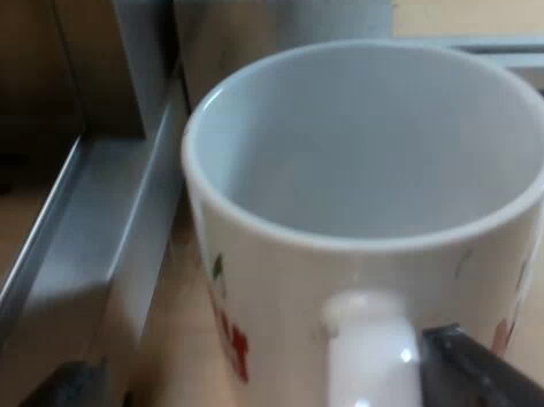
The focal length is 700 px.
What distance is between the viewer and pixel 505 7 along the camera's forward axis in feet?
1.328

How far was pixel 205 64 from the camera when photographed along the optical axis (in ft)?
0.865

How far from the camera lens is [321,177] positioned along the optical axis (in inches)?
8.06

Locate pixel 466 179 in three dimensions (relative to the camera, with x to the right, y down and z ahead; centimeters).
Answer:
(5.0, -0.6, 18.4)

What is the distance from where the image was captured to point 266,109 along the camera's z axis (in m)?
0.186

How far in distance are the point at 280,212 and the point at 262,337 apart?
0.061 meters

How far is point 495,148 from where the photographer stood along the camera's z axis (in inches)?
6.73

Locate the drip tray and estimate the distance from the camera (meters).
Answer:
[56, 271], 0.186 meters

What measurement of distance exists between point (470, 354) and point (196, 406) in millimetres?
125

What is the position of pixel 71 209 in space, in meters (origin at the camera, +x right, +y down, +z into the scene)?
(-0.059, 0.002, 0.205)

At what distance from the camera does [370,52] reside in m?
0.184

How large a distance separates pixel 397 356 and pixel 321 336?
26 millimetres

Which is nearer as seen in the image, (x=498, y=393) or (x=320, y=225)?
(x=498, y=393)

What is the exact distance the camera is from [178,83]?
0.267 meters

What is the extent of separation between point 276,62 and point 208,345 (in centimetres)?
9.9

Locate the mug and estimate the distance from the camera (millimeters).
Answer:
(366, 155), 200 millimeters

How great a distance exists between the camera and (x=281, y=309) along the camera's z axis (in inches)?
5.53

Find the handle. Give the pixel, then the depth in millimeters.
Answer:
[372, 398], 113 millimeters

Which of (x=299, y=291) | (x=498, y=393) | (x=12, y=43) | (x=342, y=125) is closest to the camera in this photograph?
(x=498, y=393)

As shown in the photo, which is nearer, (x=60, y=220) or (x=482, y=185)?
(x=482, y=185)
